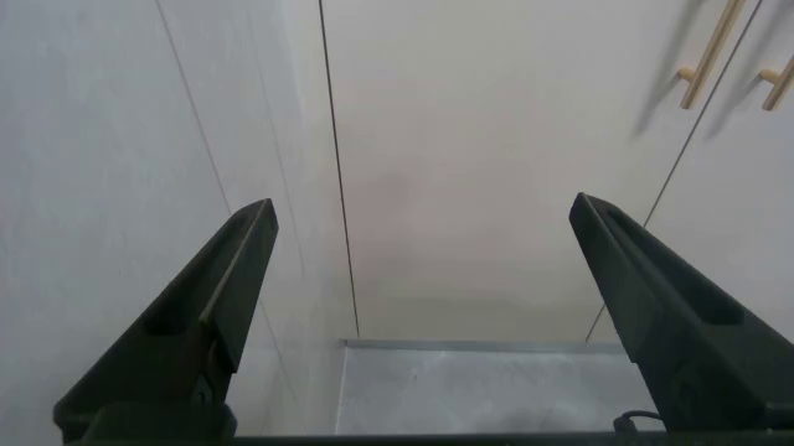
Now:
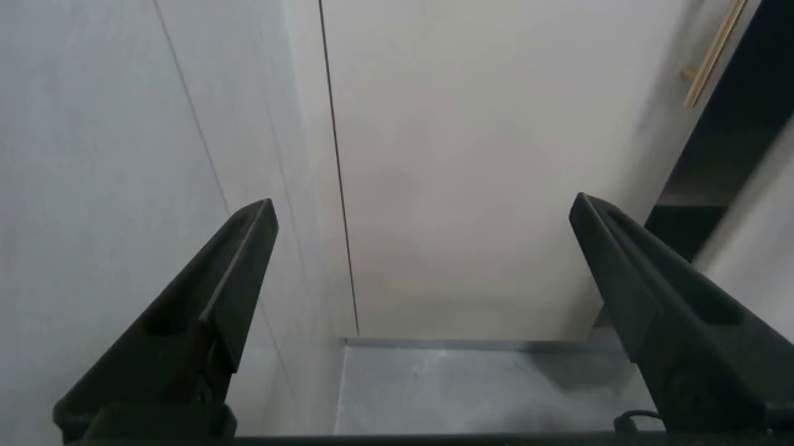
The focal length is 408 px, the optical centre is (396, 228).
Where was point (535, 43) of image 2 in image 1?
[534, 44]
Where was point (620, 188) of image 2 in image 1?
[621, 189]
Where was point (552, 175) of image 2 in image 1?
[552, 175]
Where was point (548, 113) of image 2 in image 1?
[548, 113]
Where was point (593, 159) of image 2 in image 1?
[593, 159]
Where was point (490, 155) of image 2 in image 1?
[490, 155]
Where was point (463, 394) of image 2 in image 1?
[463, 395]
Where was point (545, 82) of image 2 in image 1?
[544, 82]
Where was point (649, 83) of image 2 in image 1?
[648, 83]
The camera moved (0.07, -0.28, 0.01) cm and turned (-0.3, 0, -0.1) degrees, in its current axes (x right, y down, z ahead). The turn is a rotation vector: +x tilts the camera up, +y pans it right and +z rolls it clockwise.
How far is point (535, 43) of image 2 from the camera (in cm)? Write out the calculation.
Same point in image 1: (534, 44)
Lens distortion: small
With the camera's turn undone = (534, 44) rotated by (0.3, 0, 0.1) degrees = (535, 42)
Shift in y = 42 - 43 = -1 px, too small to triangulate
Estimated depth ≈ 46.0 cm
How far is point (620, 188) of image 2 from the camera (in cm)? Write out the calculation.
Same point in image 1: (621, 189)
Lens distortion: small
With the camera's turn undone = (621, 189) rotated by (0.3, 0, 0.1) degrees = (621, 187)
Shift in x = 621 - 620 = 1 px, too small to triangulate
Estimated depth ≈ 58.8 cm
